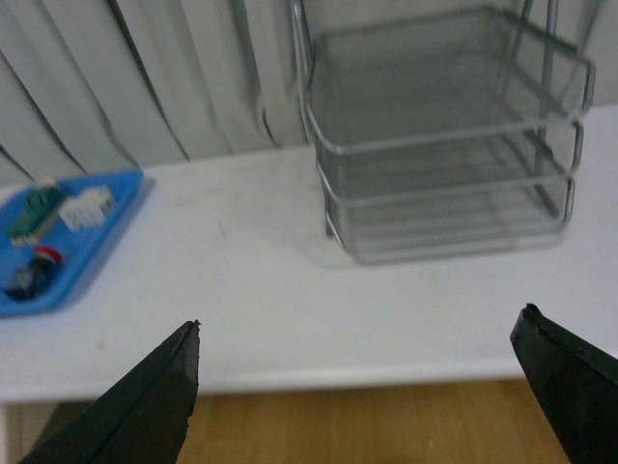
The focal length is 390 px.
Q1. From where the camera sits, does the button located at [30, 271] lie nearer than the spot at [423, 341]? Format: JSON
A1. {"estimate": false}

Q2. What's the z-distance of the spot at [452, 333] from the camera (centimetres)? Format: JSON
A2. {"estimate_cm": 38.1}

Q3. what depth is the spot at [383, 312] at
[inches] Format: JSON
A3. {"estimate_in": 16.3}

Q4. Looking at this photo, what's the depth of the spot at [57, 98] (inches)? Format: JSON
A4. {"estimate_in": 27.1}

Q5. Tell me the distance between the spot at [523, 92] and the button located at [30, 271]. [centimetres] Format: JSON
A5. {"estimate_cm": 67.5}

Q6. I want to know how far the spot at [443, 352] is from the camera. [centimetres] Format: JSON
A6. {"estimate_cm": 36.7}

